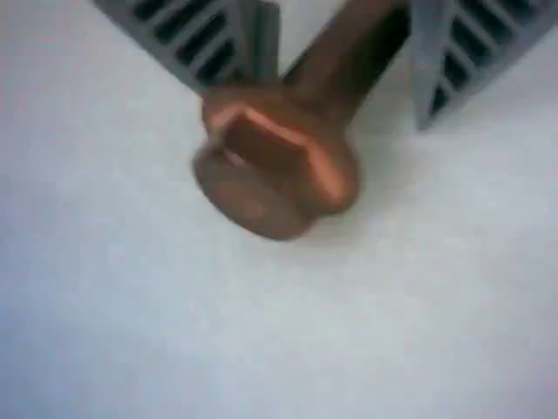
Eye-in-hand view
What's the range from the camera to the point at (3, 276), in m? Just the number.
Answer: 0.122
